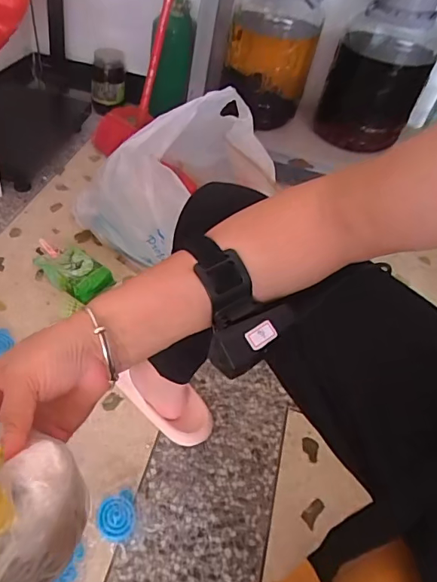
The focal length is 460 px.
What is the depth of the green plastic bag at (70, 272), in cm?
95.6
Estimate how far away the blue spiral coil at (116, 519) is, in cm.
65.1
